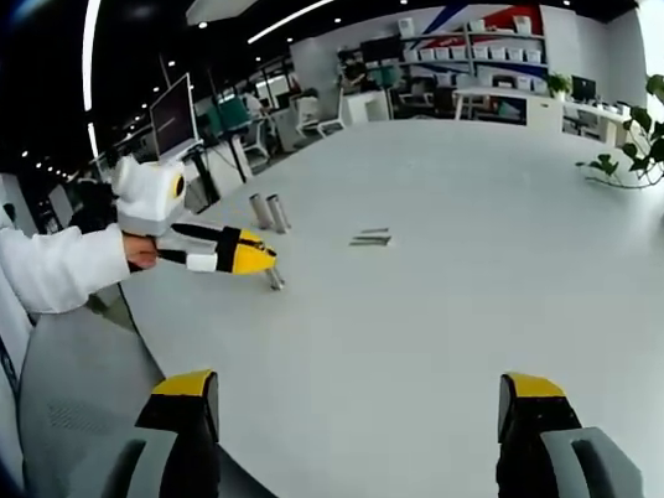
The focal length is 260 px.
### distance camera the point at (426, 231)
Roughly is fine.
13 inches

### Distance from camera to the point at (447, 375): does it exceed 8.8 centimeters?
yes

